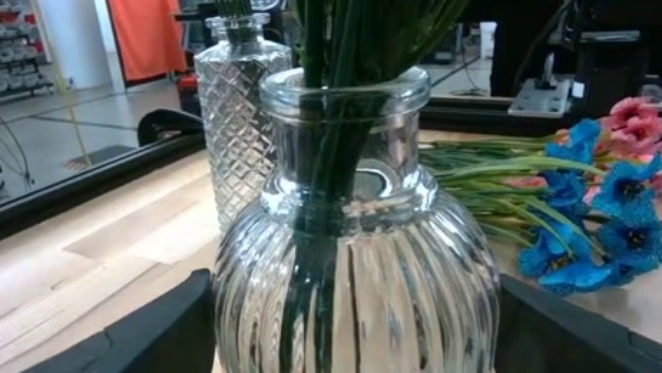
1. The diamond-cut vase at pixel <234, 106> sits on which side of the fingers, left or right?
The answer is left.
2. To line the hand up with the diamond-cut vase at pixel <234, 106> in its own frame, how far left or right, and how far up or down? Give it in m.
It's 0.050 m to the left and 0.023 m up.
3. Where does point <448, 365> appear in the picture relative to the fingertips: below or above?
Point <448, 365> appears below the fingertips in the picture.
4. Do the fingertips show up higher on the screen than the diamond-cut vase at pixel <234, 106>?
No.
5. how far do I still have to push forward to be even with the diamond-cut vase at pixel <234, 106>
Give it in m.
0.150 m ahead.
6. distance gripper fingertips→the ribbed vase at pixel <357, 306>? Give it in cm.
Something like 2.9 cm.
